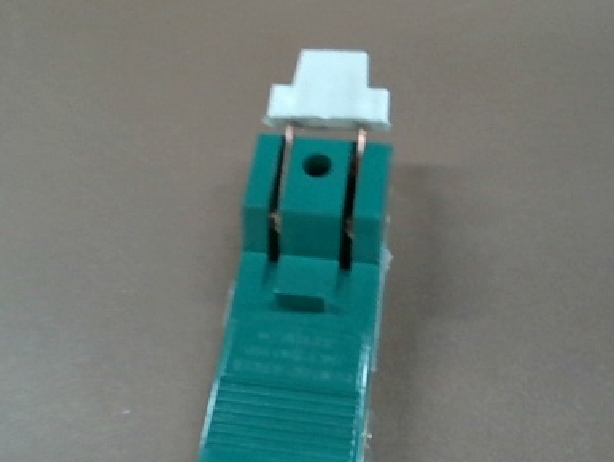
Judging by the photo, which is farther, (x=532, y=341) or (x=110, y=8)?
(x=110, y=8)

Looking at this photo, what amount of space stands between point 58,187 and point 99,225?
2.7 cm

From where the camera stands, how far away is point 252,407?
167mm

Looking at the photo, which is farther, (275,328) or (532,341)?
(532,341)

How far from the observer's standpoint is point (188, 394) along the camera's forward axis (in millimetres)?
200

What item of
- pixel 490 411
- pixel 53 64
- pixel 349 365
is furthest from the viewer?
pixel 53 64

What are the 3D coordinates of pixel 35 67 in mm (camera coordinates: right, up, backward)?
(-120, 72, -282)

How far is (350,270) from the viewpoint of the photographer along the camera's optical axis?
0.183 metres

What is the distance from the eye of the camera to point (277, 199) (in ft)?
0.609

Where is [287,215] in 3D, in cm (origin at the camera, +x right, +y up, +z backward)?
(-0.6, 0.4, -17.8)

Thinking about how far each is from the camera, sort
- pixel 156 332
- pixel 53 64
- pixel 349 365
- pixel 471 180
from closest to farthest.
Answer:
pixel 349 365 → pixel 156 332 → pixel 471 180 → pixel 53 64

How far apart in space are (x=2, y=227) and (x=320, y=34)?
0.156 metres

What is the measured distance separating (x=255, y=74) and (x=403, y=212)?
0.305 ft

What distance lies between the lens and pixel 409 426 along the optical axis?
19.0 cm

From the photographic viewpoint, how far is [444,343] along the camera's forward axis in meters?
0.203

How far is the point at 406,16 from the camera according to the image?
0.284 m

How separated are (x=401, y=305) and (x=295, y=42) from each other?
0.439 ft

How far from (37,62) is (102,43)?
0.030 m

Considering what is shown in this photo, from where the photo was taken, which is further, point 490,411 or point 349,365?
point 490,411

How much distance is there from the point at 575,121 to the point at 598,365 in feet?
0.337

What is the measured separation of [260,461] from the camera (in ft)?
0.523

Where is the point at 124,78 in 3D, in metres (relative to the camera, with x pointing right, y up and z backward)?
(-0.079, 0.066, -0.275)

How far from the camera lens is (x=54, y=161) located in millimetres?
254
